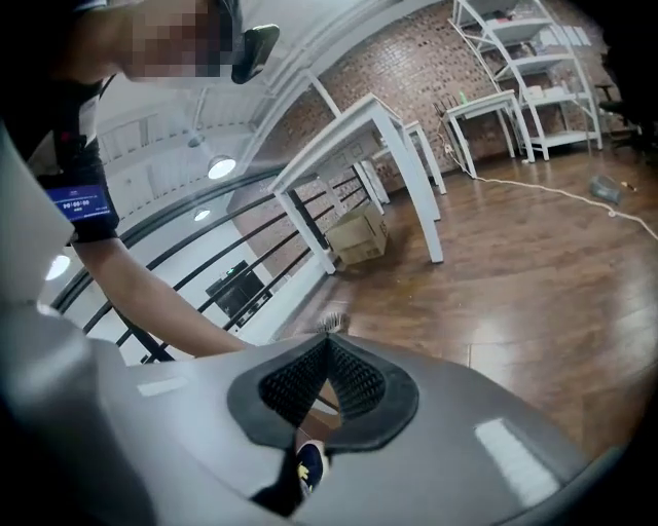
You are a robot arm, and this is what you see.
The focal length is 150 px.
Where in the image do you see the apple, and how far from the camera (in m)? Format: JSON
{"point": null, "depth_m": null}
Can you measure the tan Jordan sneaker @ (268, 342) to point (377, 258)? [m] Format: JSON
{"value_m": null}
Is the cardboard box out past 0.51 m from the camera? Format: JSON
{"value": true}
